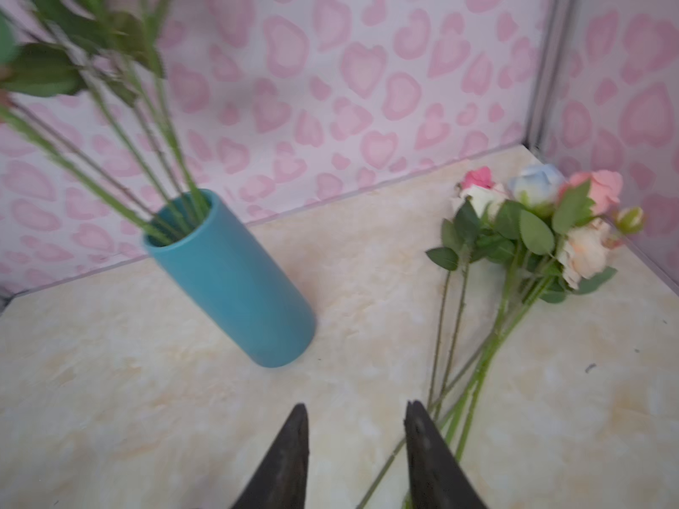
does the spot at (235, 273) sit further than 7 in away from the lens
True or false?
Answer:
true
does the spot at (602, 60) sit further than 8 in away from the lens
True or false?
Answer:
true
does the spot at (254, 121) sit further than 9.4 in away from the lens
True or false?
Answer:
true
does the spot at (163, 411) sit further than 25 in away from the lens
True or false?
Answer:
false
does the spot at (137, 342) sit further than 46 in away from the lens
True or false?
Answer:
false
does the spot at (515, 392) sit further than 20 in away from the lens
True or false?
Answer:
false
